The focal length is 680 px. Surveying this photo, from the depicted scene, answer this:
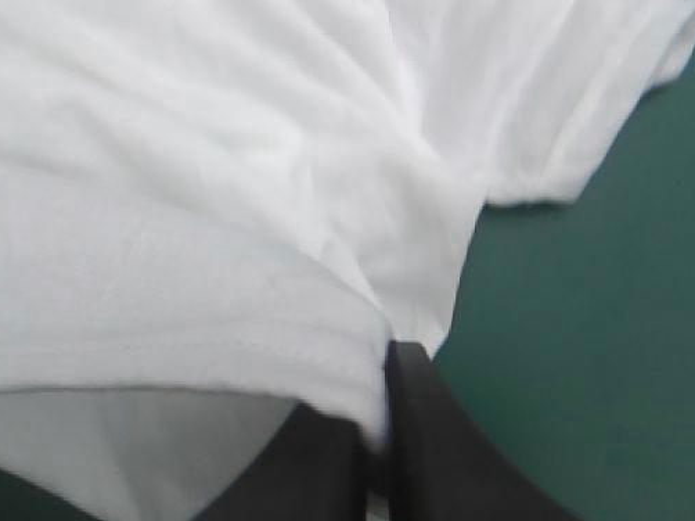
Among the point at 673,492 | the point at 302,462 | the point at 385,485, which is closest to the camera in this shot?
the point at 302,462

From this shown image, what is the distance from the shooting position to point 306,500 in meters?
0.074

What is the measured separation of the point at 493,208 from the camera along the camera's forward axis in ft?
0.840

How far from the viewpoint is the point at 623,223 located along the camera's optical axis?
25.4 centimetres

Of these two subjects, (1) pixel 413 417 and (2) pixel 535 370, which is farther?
(2) pixel 535 370

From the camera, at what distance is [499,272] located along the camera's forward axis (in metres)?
0.254

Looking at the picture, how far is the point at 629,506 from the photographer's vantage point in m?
0.236

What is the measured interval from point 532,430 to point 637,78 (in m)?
0.137

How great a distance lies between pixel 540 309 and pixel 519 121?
0.232 feet

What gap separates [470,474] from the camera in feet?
0.260

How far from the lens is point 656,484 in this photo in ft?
0.776

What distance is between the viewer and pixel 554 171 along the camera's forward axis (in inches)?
9.86

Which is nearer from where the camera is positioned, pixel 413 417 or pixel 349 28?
pixel 413 417

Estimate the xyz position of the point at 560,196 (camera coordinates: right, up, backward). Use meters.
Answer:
(0.079, 0.024, -0.252)

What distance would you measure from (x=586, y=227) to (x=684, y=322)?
47mm

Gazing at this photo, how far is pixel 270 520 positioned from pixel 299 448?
16mm

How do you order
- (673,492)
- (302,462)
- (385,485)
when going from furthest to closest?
(673,492), (385,485), (302,462)

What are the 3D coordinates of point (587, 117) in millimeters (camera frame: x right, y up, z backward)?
(90, 54, -253)

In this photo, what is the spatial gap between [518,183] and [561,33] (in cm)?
6.4

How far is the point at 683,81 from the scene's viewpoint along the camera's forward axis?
0.263m

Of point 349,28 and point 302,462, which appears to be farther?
point 349,28

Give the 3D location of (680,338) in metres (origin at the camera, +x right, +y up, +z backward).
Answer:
(0.118, -0.028, -0.245)

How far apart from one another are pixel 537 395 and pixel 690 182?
0.325 feet
